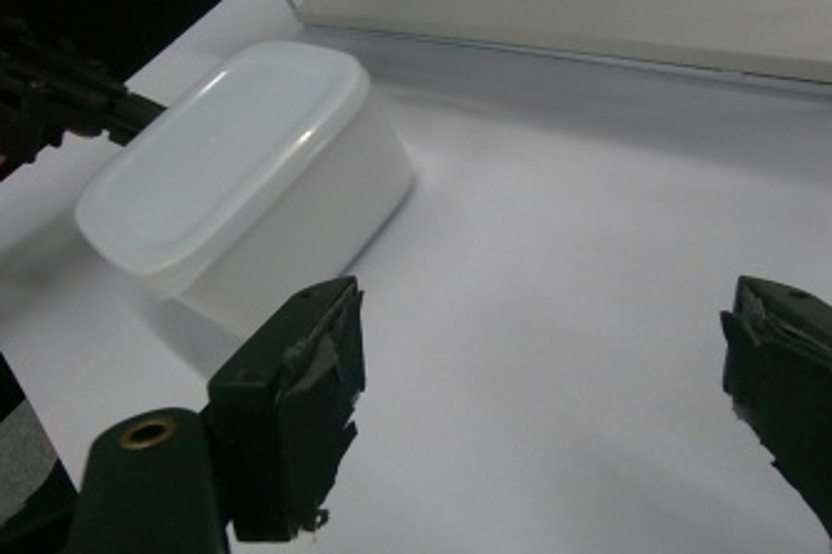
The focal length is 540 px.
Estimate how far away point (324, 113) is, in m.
0.21
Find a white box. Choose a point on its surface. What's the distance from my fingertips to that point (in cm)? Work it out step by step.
Where the fingertips would meet: at (541, 311), depth ≈ 11.2 cm
White box: at (244, 197), depth ≈ 19.5 cm
Ahead = object depth - fingertip depth = 19.5 - 11.2 = 8.3 cm
Right of the fingertips ≈ -10.1 cm
Down from the fingertips ≈ -3.6 cm
Straight-line distance = √(ahead² + right² + down²) = √(8.3² + (-10.1)² + (-3.6)²) = 13.6 cm
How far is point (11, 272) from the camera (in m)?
0.35
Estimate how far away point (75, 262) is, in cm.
33.5
